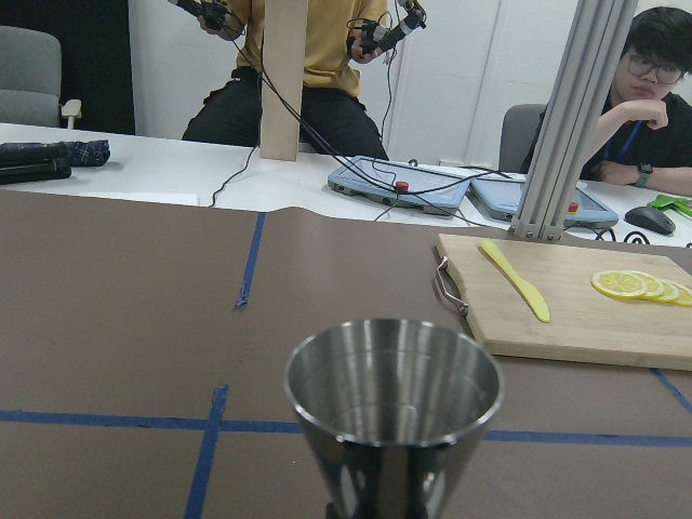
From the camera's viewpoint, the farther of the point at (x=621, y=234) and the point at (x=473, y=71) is the point at (x=473, y=71).
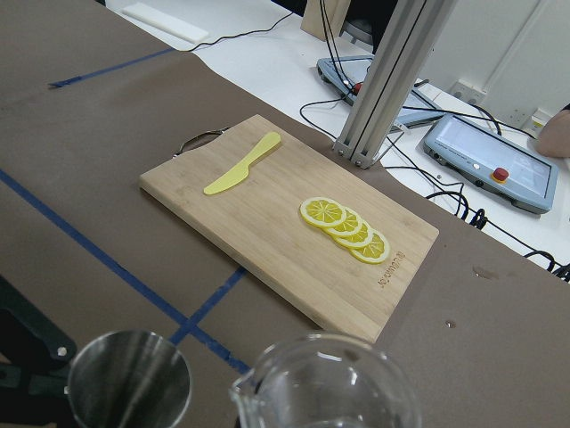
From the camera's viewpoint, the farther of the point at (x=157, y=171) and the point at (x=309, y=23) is the point at (x=309, y=23).
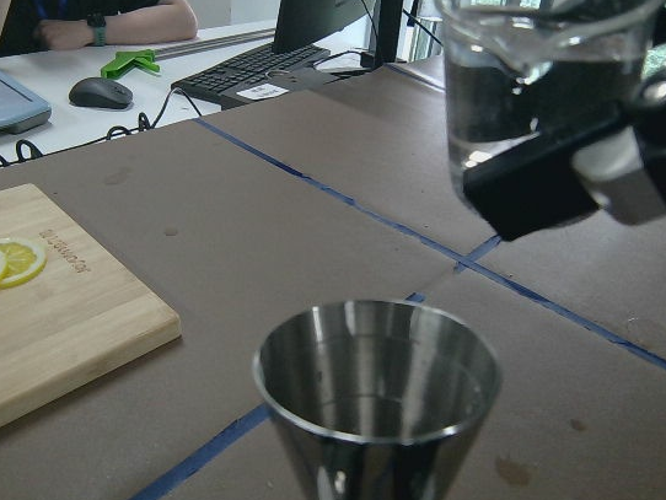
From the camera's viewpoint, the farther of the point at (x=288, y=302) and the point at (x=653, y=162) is the point at (x=288, y=302).
